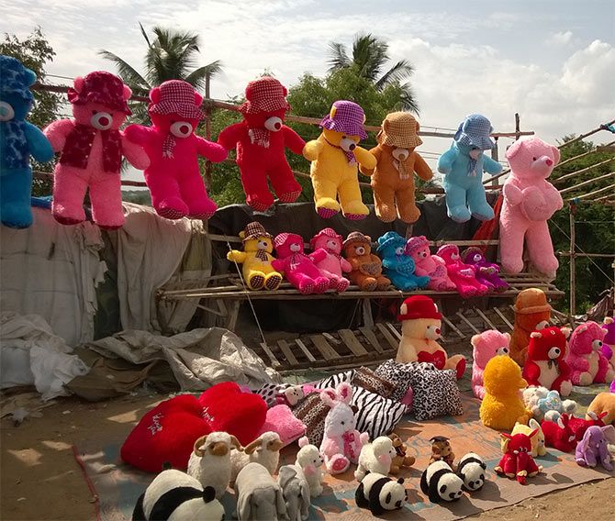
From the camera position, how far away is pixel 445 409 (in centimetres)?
424

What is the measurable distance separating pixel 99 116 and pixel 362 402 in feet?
9.52

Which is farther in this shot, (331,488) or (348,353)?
(348,353)

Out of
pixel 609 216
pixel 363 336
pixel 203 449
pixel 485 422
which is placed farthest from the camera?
pixel 609 216

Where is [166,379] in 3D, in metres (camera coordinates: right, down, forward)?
(-1.17, 0.99, 4.66)

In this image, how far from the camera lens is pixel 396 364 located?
14.6 ft

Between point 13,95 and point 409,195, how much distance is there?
354 centimetres

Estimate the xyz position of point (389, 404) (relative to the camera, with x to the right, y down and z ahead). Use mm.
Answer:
(560, 980, 3814)

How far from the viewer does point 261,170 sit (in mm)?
4922

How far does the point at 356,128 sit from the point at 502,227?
2.70 metres

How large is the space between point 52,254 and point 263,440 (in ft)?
9.90

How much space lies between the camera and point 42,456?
3361 mm

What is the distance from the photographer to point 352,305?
6570 millimetres

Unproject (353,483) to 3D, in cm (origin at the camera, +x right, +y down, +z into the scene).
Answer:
(26, 124, 311)

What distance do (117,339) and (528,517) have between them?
347 cm

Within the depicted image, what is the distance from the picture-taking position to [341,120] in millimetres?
5043

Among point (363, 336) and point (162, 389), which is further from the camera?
point (363, 336)

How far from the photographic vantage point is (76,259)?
5.03 meters

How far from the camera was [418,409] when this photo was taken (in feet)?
13.8

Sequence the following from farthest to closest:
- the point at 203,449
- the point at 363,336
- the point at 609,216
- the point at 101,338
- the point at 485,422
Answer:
the point at 609,216
the point at 363,336
the point at 101,338
the point at 485,422
the point at 203,449

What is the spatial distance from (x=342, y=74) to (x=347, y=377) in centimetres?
1210

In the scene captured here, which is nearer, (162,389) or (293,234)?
(162,389)

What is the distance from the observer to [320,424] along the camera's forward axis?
3.53 m
